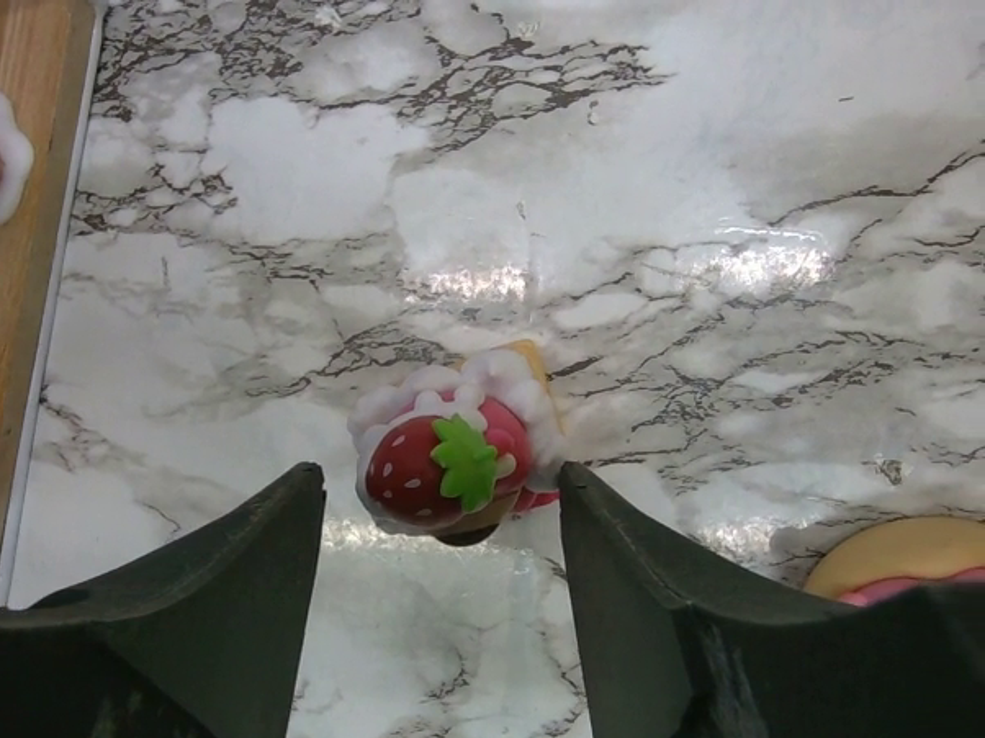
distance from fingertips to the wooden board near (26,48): 16.9 cm.
